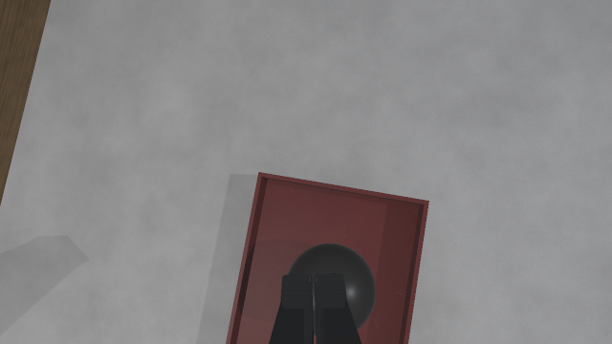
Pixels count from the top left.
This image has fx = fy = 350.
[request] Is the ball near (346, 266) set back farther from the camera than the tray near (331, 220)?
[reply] Nope
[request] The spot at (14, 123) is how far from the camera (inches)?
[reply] The spot at (14, 123) is at a depth of 44.2 inches.
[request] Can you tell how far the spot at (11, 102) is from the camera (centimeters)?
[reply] The spot at (11, 102) has a depth from the camera of 113.4 centimeters.
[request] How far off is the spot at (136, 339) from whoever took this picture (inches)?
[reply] The distance from the camera to the spot at (136, 339) is 10.4 inches.
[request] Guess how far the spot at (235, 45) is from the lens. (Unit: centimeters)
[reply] The estimated depth of the spot at (235, 45) from the camera is 28.2 centimeters.
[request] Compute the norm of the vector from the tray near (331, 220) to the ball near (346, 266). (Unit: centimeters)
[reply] The segment joining the tray near (331, 220) and the ball near (346, 266) has a length of 5.5 centimeters.
